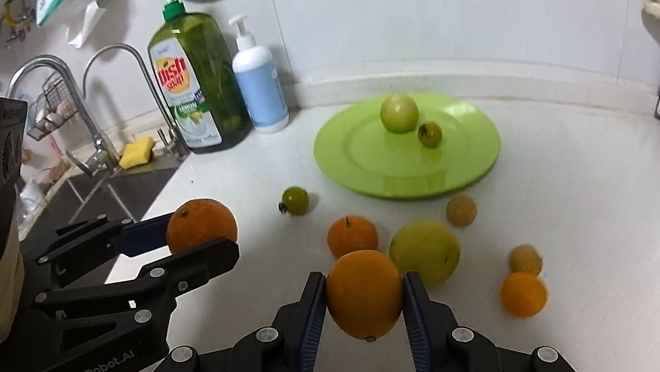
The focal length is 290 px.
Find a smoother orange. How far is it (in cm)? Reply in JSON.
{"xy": [364, 292], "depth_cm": 10.4}
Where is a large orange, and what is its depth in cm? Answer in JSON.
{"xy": [201, 223], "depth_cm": 13.4}
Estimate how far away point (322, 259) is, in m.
0.249
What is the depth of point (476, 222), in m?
0.253
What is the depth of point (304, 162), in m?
0.360
